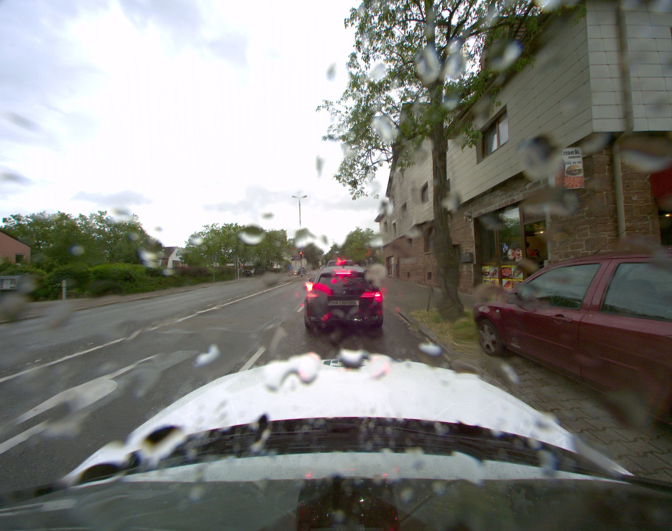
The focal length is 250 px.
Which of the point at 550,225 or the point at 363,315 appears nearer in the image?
the point at 363,315

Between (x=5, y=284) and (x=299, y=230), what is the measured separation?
23.2m

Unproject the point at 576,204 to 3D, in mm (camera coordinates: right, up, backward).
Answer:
(5307, 1310, -5649)

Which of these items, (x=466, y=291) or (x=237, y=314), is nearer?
(x=237, y=314)

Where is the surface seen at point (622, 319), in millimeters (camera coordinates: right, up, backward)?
(2302, -444, -2052)

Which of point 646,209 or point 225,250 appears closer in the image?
point 646,209

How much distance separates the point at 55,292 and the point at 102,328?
1539 cm

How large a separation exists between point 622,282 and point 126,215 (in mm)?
73125

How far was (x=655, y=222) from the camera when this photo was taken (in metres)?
5.48

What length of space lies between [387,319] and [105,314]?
10.3 m

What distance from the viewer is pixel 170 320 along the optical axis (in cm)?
726

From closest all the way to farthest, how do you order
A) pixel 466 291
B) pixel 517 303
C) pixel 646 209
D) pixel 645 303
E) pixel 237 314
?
pixel 645 303, pixel 517 303, pixel 646 209, pixel 237 314, pixel 466 291

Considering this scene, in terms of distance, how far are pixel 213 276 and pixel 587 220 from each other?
89.6 feet

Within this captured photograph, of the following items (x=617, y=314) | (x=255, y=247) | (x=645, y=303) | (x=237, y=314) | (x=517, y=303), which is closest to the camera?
(x=617, y=314)

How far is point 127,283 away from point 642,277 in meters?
23.0

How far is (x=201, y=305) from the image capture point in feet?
33.6

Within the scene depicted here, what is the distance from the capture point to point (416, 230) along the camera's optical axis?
1646 cm

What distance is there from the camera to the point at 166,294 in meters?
17.1

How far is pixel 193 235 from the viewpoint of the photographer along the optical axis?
53.3 m

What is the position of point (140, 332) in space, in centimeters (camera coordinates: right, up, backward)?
(-475, -159, -596)

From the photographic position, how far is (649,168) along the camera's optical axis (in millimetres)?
5289

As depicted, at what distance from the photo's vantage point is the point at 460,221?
10.7m

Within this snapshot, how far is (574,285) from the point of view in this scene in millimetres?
2621
